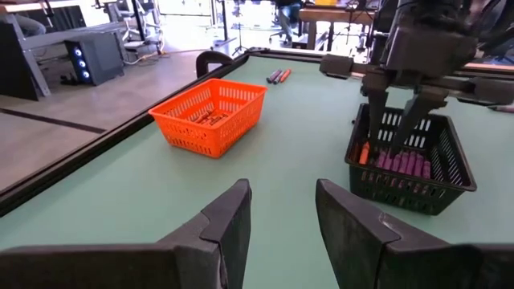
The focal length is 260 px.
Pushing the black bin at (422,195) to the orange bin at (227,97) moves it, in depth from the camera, farther
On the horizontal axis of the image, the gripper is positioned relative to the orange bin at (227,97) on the right.
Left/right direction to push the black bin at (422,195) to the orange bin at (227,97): left.
